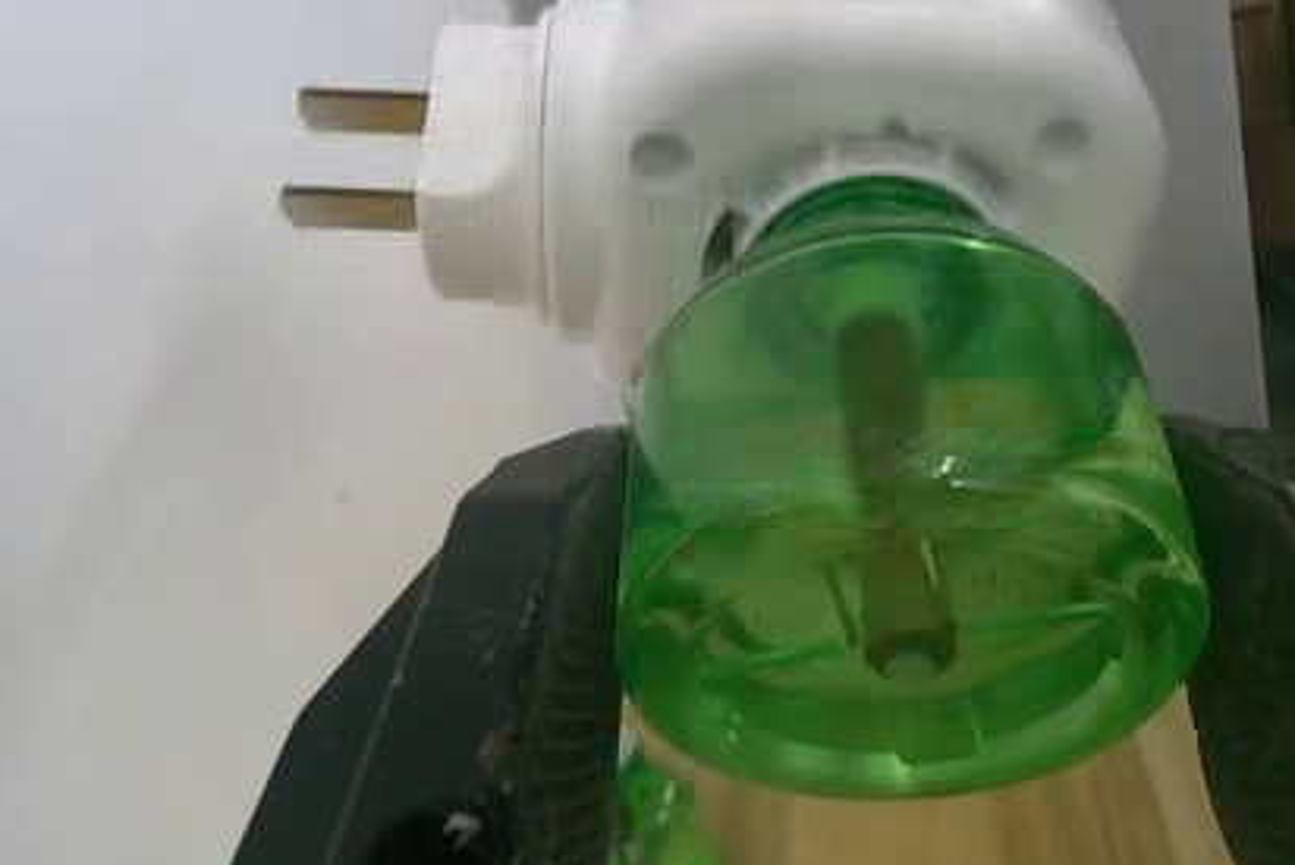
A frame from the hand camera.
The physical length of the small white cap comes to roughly 2.6cm.
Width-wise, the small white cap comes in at 1.1cm.
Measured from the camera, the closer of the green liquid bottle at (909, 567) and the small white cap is the green liquid bottle.
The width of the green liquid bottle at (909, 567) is 3.7cm.
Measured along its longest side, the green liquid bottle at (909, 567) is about 5.2cm.
